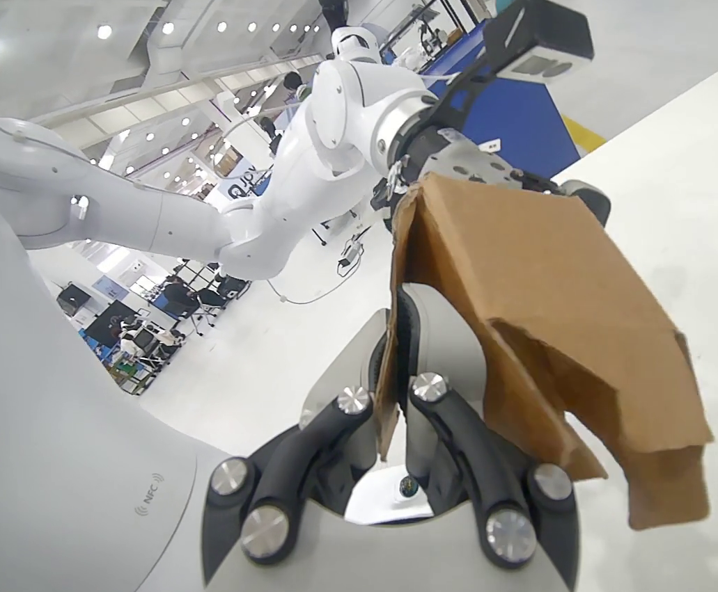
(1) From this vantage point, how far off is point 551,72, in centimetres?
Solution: Approximately 21 centimetres.
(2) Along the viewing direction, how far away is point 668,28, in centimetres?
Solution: 195 centimetres or so.
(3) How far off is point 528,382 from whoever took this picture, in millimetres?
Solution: That's 92 millimetres.
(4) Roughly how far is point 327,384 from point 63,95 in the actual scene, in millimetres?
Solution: The distance is about 6529 millimetres.
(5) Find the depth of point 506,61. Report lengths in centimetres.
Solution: It's 19 centimetres away.
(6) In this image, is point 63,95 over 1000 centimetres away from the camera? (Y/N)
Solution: N
